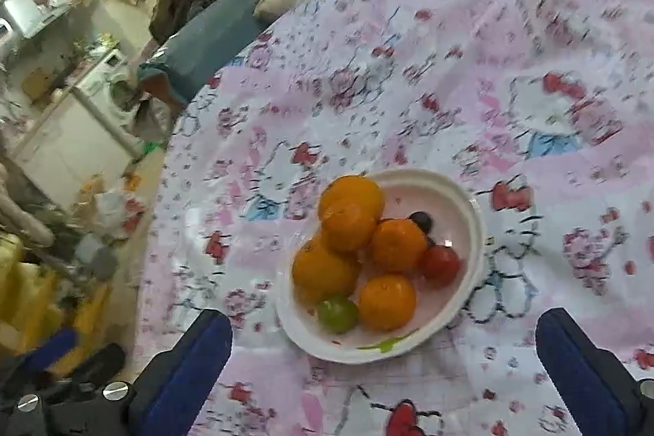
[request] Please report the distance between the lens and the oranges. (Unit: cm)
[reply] Around 27.2 centimetres.
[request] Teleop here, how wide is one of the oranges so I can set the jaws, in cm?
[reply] Around 4.7 centimetres.
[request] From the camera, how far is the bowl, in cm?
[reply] Around 27.7 centimetres.
